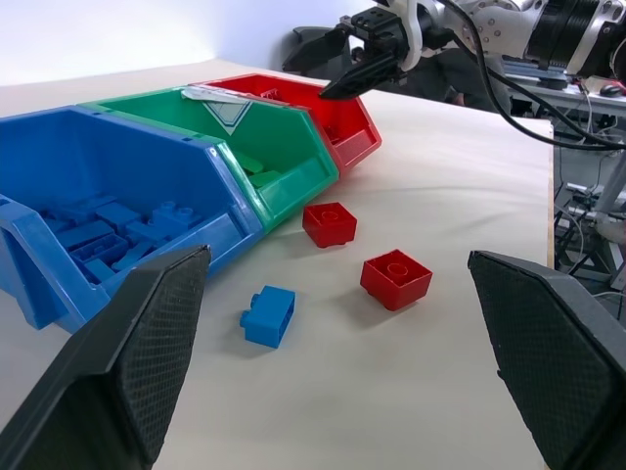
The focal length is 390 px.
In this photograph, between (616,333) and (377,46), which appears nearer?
(616,333)

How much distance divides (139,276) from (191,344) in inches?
0.88

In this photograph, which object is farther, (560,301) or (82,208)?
(82,208)

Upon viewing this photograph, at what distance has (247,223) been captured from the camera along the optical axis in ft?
0.798

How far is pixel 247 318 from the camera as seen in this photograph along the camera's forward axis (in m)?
0.205

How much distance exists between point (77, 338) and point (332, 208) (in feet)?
0.832

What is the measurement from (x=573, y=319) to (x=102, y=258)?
0.805 ft

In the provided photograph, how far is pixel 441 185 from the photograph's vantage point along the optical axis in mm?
416

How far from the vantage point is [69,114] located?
0.275 meters

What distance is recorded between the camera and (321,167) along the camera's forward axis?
326 mm

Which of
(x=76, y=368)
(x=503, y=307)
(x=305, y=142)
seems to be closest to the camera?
(x=76, y=368)

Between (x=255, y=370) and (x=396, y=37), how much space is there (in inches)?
12.08

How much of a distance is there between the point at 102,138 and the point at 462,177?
14.32 inches

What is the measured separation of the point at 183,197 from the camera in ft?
0.865

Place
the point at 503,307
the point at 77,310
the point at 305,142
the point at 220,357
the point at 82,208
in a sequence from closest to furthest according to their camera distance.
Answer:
the point at 503,307, the point at 77,310, the point at 220,357, the point at 82,208, the point at 305,142

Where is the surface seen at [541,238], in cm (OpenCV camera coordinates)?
(20.2, 0.3, 33.6)

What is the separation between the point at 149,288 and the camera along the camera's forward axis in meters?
0.070

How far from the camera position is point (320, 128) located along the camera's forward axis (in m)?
0.346

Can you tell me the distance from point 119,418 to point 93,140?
11.25 inches

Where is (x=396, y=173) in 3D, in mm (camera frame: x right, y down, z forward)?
(94, -69, 432)

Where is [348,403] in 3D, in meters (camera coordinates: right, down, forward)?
(0.017, 0.080, 0.182)

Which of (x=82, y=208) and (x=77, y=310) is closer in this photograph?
(x=77, y=310)

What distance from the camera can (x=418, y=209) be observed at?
14.34 inches
